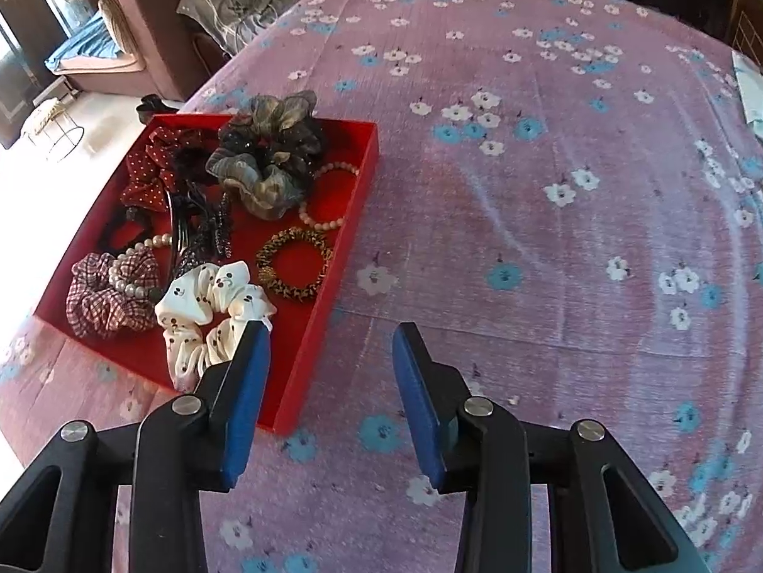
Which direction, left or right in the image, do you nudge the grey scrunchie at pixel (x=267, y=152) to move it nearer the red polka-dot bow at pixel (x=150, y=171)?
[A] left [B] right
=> A
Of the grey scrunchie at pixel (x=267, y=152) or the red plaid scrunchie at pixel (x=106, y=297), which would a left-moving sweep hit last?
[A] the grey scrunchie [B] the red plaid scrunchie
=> B
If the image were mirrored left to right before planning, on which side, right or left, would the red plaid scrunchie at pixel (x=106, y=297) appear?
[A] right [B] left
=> A
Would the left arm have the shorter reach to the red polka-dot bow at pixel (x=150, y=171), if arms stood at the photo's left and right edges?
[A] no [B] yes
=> B
